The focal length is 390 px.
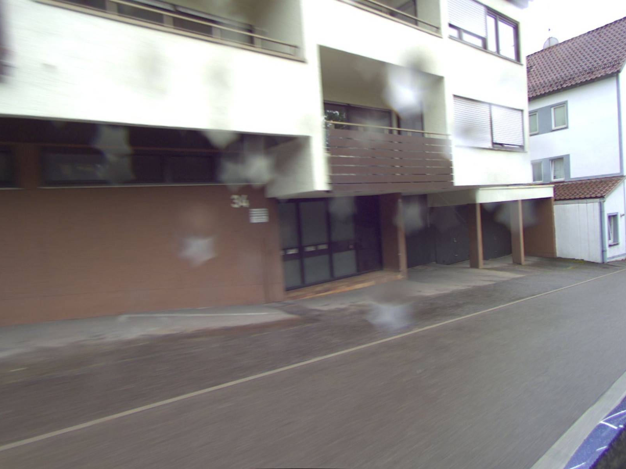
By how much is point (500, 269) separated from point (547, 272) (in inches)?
54.6

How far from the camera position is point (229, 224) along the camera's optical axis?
792 cm

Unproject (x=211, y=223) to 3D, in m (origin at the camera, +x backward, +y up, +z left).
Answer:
(-7.68, 0.21, 2.03)

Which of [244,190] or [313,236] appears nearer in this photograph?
[244,190]

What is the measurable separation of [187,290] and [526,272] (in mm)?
11120

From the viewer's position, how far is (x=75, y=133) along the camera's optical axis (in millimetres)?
6118

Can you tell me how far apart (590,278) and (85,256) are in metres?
13.2

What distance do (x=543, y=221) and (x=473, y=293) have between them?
11886 millimetres

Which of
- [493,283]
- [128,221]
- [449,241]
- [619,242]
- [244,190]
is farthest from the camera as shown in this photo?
[619,242]

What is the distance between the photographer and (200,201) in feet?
24.7

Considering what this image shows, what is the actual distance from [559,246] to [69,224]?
64.1 ft

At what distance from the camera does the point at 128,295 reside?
670cm

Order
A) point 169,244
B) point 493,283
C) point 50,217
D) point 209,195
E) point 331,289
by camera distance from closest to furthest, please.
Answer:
1. point 50,217
2. point 169,244
3. point 209,195
4. point 331,289
5. point 493,283

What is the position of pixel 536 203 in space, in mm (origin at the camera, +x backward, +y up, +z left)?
(-18819, 1427, -10654)

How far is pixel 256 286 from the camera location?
27.3ft

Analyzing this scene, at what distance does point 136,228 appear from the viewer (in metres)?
6.81

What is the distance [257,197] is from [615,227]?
17365mm

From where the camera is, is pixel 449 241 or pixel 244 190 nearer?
pixel 244 190

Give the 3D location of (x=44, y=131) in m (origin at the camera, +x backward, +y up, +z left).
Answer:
(-5.70, 1.49, 4.04)

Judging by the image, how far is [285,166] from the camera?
25.7ft

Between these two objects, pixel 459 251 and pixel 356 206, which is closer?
pixel 356 206

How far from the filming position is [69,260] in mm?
6170

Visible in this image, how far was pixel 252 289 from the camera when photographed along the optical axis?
27.0 ft
